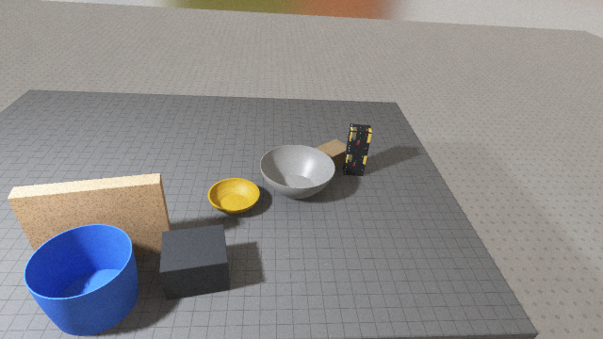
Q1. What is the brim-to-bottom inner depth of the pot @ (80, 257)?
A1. 97 millimeters.

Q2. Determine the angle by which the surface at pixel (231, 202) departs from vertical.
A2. 90 deg.

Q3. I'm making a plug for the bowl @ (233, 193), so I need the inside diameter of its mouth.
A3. 99 millimeters.

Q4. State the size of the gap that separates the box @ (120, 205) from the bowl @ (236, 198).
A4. 94 millimeters.

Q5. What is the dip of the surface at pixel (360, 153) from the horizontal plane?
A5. 90 deg.

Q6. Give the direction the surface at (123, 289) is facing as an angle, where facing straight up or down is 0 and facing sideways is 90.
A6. 86 deg.

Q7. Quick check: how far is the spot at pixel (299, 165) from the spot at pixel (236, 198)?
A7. 178 millimeters.

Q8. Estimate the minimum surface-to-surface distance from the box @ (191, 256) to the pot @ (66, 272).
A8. 36 millimeters.

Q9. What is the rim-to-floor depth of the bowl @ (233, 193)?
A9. 25 millimeters.

